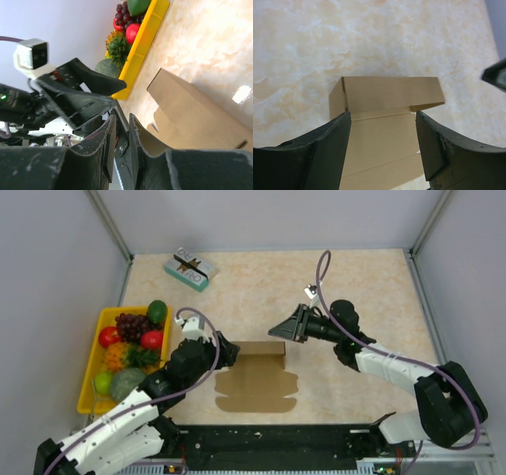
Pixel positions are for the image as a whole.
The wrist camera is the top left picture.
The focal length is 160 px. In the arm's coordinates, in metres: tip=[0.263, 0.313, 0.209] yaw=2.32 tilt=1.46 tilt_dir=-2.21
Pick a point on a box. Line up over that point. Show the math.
Box: at (190, 111)
Where the gripper would land: (190, 131)
Error right in the picture: about 0.004 m
Error up in the picture: about 0.025 m
Picture right, in the arm's axes = (cos(yaw), sin(yaw)) = (cos(2.32), sin(2.32)) = (-0.681, 0.732)
Picture up, in the arm's axes = (-sin(yaw), cos(yaw)) = (-0.732, -0.681)
Move = error right * picture right + error up * picture up = 0.004 * (-0.681, 0.732) + 0.025 * (-0.732, -0.681) = (-0.021, -0.014) m
Goal = tip + move = (0.263, 0.313) + (-0.021, -0.014) = (0.242, 0.299) m
Distance to move = sqrt((-0.021)^2 + (-0.014)^2) = 0.025 m
Lined up already (within 0.02 m)? 0.025 >= 0.02, so no
